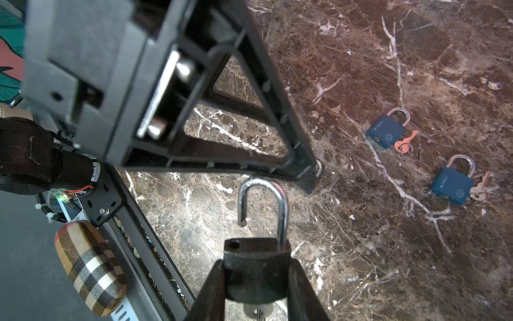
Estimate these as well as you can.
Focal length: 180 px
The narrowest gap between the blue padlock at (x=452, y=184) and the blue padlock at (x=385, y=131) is 0.06 m.
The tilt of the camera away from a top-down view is 16 degrees.
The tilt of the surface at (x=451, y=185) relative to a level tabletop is 2 degrees.
